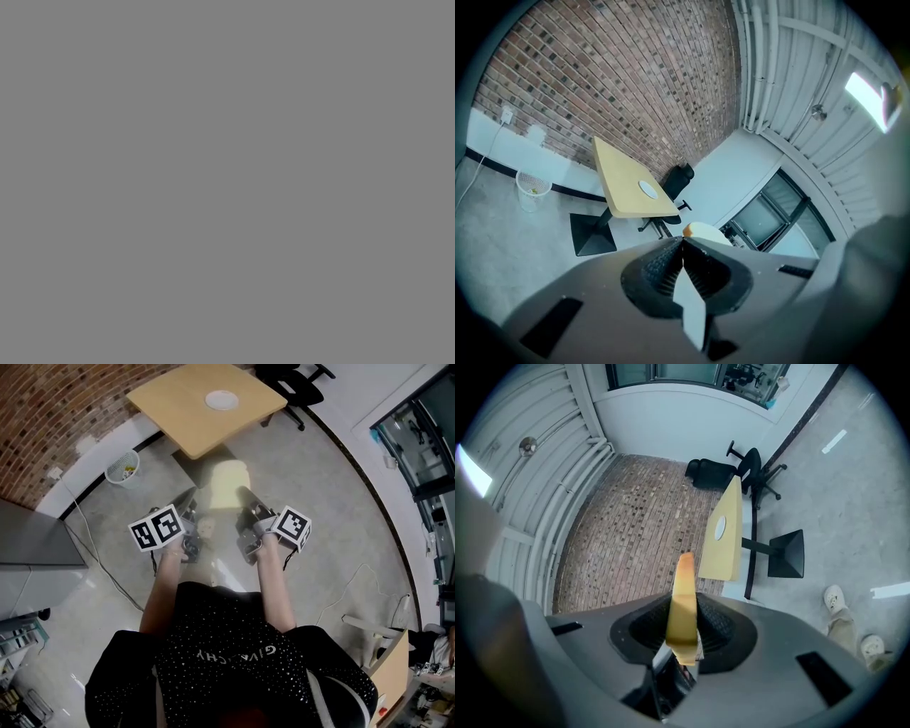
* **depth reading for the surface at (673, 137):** 1.30 m
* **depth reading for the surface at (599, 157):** 0.45 m
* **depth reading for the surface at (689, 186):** 2.07 m
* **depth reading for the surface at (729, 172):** 1.92 m
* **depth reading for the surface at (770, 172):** 1.67 m
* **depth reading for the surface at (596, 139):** 0.57 m
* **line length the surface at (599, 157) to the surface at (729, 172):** 1.96 m
